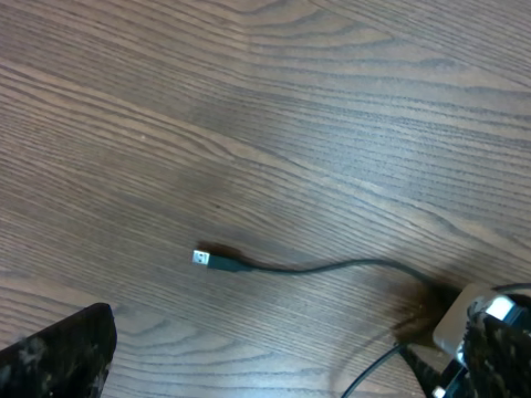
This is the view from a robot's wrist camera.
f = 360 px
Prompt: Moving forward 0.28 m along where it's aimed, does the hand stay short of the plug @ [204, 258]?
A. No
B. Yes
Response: A

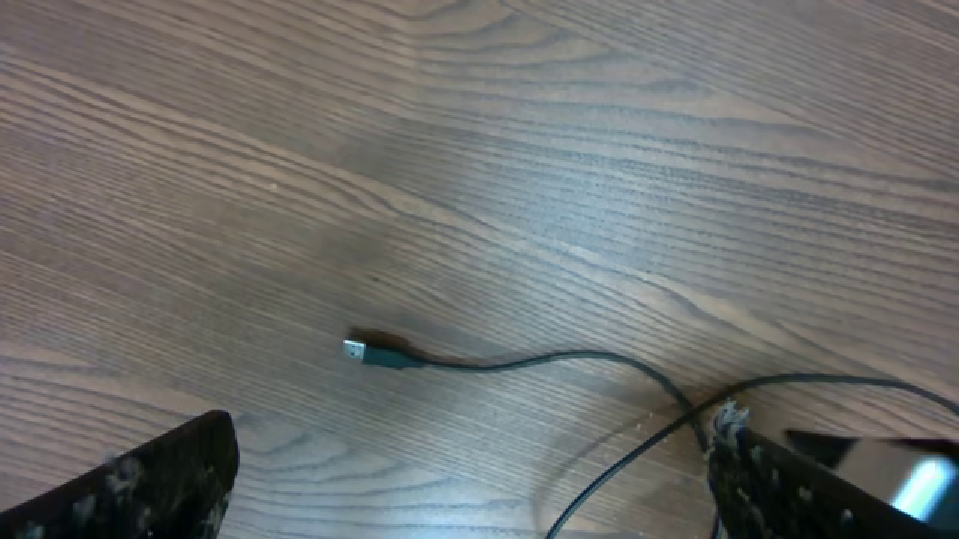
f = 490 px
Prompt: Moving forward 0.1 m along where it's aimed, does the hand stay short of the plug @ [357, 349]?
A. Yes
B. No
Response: A

